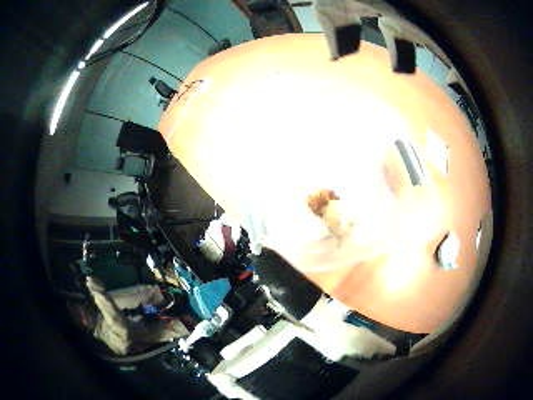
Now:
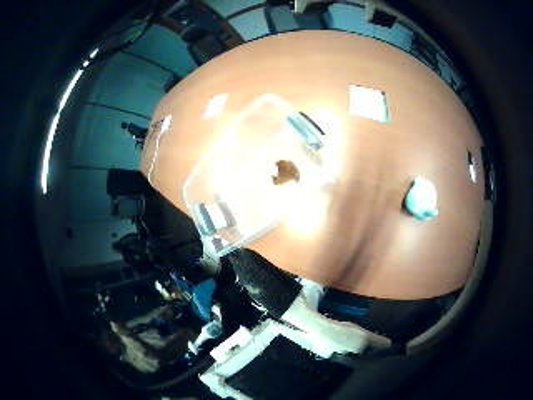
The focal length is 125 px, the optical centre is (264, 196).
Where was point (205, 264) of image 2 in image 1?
[207, 248]
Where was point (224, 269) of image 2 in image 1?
[226, 256]
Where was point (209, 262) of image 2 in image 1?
[212, 248]
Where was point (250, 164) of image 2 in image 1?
[321, 165]
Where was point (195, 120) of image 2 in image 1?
[247, 91]
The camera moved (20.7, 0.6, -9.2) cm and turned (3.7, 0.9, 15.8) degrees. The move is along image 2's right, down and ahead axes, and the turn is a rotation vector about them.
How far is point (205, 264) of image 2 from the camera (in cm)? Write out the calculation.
In image 1: (207, 248)
Lens distortion: too large to triangulate
Depth ≈ 117.7 cm
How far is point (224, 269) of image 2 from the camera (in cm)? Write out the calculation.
In image 1: (226, 256)
Lens distortion: too large to triangulate
Depth ≈ 112.3 cm
